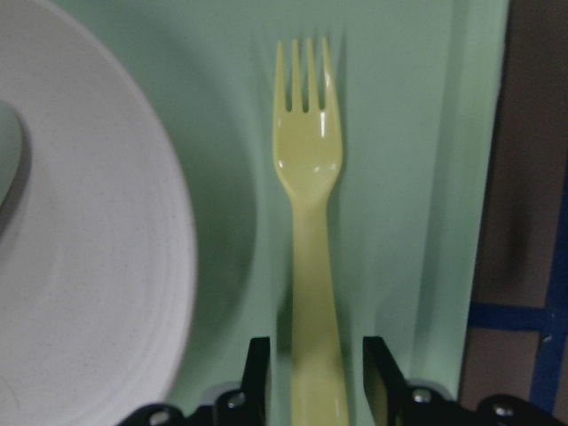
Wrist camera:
In the gripper frame, the plate at (x=89, y=265)'s up/down displacement from the approach line is 3.6 centimetres up.
Measured sideways from the fingers, the position of the plate at (x=89, y=265) is 9.1 centimetres to the left.
Laterally, the fork at (x=308, y=177) lies away from the gripper tips by 0.3 centimetres to the left.
